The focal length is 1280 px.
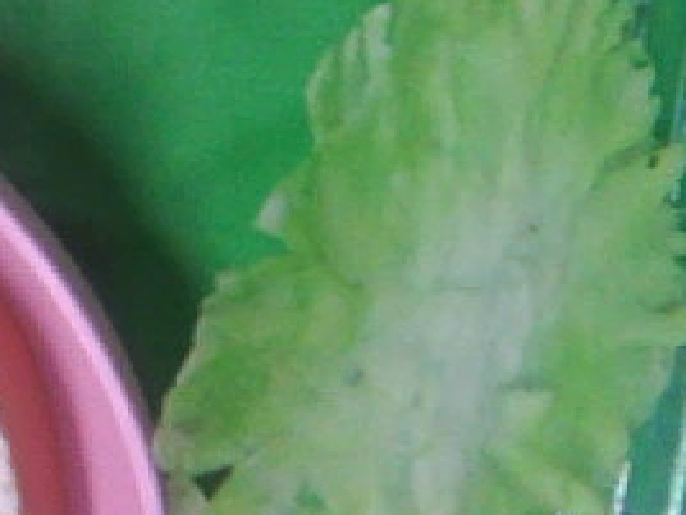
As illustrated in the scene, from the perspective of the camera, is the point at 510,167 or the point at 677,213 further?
the point at 677,213

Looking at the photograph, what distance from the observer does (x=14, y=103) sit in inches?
9.32

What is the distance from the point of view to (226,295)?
0.16 m

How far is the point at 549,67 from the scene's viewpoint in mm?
188

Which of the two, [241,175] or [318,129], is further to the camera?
[241,175]

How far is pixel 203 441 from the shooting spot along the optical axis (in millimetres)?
158

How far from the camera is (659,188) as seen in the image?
8.93 inches

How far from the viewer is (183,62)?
0.23 meters

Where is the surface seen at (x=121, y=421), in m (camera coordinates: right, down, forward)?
(-0.036, 0.027, 0.210)

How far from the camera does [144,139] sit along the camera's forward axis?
0.774 ft

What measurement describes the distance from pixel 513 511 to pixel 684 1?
0.314 ft

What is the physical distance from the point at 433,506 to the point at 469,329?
2.6cm

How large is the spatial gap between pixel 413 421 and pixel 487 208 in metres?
0.03

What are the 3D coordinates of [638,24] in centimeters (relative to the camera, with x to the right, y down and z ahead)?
(5.3, -4.2, 22.8)

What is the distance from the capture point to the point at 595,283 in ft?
0.72

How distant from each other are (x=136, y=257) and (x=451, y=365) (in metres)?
0.08

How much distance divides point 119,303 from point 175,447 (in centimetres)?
8.8

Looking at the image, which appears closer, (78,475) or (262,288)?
(262,288)

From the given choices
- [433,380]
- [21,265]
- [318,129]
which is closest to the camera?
[318,129]

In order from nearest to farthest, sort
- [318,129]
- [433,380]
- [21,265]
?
[318,129] → [433,380] → [21,265]

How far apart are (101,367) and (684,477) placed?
111 mm

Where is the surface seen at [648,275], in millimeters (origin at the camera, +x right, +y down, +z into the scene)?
(56, 3, 230)

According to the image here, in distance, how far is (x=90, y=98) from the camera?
0.773ft
